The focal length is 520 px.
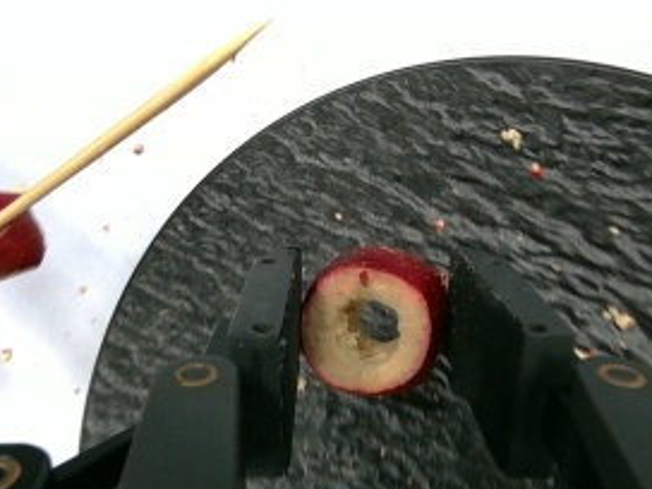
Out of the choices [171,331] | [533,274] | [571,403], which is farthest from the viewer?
[171,331]

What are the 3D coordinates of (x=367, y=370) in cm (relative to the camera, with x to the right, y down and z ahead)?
(0.7, 2.0, 8.3)

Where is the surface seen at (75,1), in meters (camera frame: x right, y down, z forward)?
(-0.109, -0.106, 0.228)

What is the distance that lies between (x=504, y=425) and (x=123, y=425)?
115 millimetres

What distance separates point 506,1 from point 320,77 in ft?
0.21

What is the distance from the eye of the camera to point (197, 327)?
0.504 feet

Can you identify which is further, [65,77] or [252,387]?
[65,77]

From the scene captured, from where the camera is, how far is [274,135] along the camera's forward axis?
15.2cm

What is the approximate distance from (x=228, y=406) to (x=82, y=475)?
1.9 centimetres

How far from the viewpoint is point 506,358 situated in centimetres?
7.4

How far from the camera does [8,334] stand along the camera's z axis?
0.20m

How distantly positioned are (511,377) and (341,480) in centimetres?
8.2

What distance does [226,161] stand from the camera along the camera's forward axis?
0.15 metres

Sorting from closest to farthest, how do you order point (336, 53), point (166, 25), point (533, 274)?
point (533, 274)
point (336, 53)
point (166, 25)

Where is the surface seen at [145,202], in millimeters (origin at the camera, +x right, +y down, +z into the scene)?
(-66, -15, 190)

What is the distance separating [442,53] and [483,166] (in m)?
0.05

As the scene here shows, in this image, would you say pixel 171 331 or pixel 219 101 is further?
pixel 219 101

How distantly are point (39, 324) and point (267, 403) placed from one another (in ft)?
0.52

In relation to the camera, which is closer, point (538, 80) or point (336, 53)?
point (538, 80)

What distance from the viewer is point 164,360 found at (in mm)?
153

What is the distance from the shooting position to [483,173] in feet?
0.45

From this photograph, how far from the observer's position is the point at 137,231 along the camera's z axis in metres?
0.19

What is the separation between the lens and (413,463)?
0.435 feet
